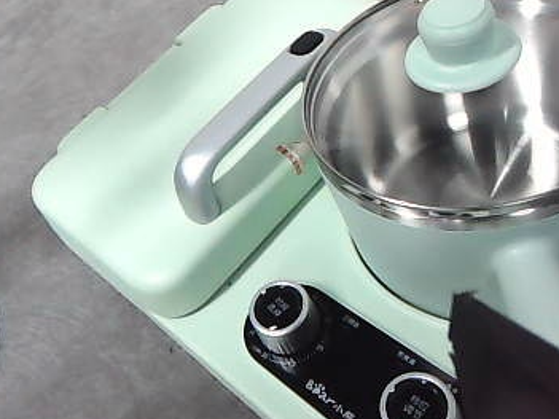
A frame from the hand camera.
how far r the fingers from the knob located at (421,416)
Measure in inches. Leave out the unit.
8.7
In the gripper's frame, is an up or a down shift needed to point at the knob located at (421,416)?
down
